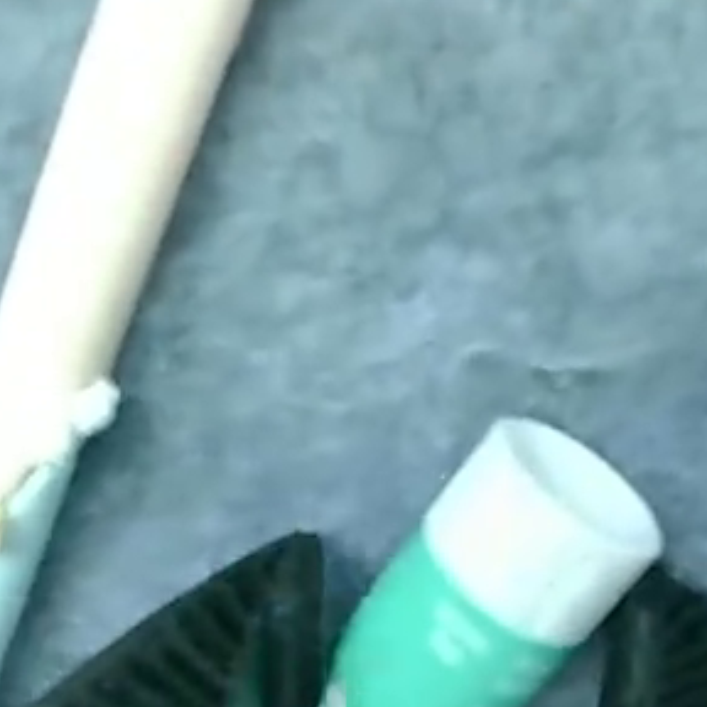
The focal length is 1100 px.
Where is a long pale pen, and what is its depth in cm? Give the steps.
Position in the image: (109, 241)
Edges: (3, 294), (124, 336)
Size in the image = √((124 - 3)² + (336 - 294)²) = 128 px
True size ≈ 1.2 cm
Distance from the camera = focal length · true size / size in the image = 1100 · 1.2 / 128 = 10.3 cm
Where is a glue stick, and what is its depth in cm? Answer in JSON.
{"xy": [543, 516], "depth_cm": 9.6}
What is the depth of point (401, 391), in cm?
11.5
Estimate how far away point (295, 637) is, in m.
0.106
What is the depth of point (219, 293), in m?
0.114
